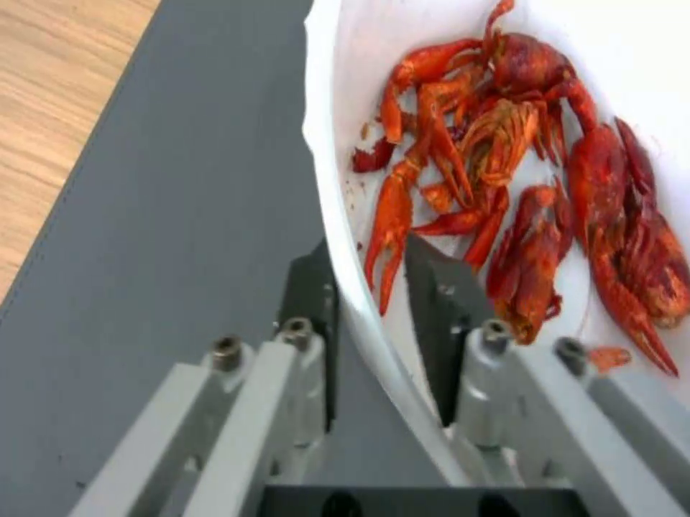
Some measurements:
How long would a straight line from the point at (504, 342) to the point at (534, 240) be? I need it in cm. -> About 11.7 centimetres, straight-line.
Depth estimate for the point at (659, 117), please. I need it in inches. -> Estimated at 7.2 inches.
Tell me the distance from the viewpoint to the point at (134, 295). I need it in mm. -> I'd say 165 millimetres.
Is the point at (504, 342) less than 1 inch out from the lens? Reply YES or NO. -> NO
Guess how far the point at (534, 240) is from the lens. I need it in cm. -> About 17.7 centimetres.
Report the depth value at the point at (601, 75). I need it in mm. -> The point at (601, 75) sits about 193 millimetres away.
